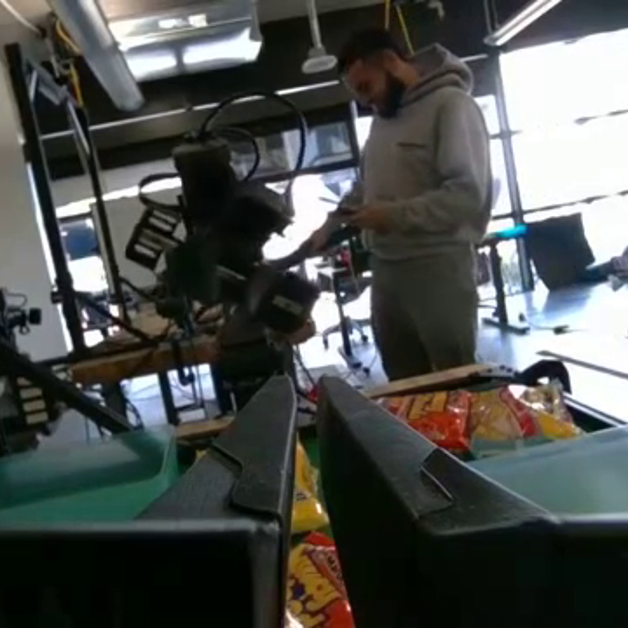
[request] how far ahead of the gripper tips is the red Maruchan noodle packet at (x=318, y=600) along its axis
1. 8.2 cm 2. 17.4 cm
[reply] 2. 17.4 cm
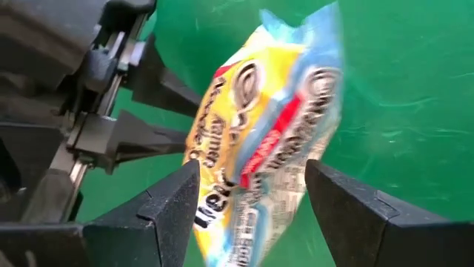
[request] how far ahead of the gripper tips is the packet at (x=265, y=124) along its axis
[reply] 0.7 cm
